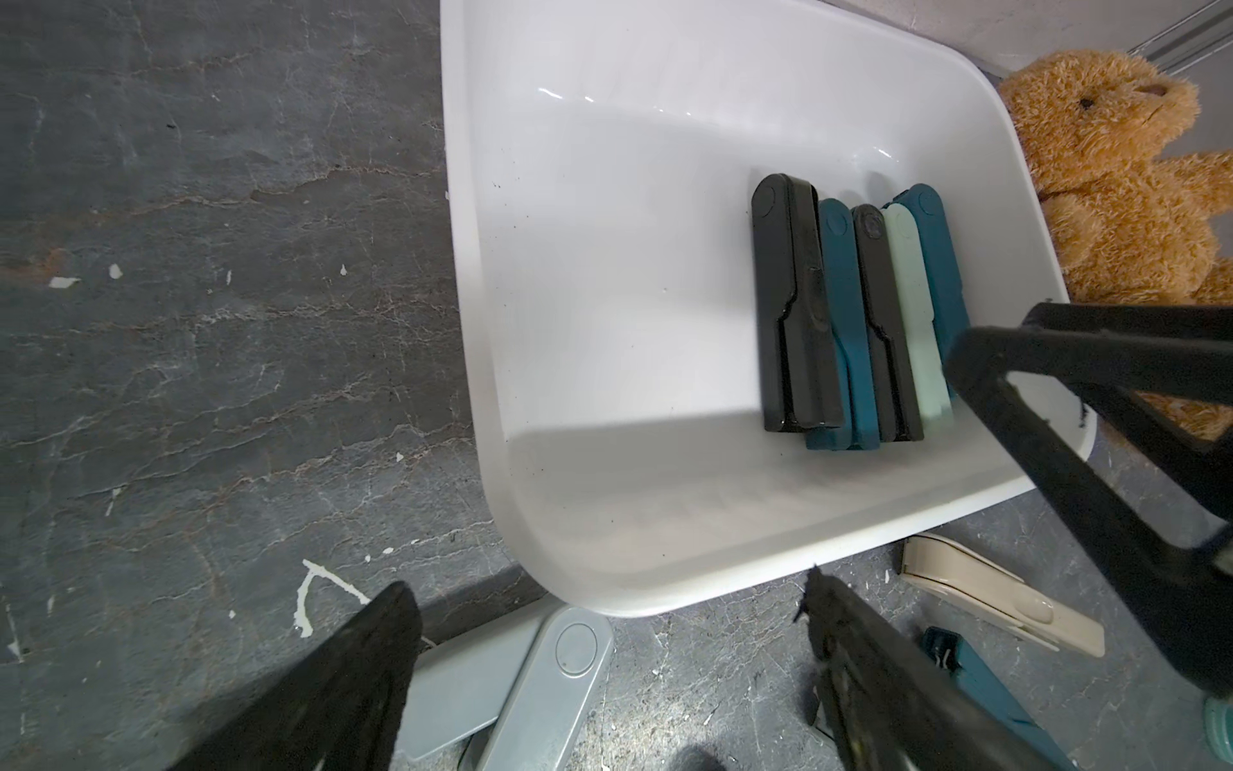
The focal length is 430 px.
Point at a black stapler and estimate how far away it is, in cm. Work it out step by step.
Pixel: (803, 399)
Edge pixels: (778, 173), (805, 431)
Size in pixels = √((805 - 778)² + (431 - 173)²) = 259 px
True size ≈ 13.7 cm
Distance = focal length · true size / size in pixels = 430 · 13.7 / 259 = 22.7 cm
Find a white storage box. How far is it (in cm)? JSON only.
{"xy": [623, 114], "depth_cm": 24.5}
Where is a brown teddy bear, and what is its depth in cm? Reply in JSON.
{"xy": [1098, 110], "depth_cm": 30.6}
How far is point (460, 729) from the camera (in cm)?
15.0
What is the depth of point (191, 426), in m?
0.158
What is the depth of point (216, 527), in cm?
15.5
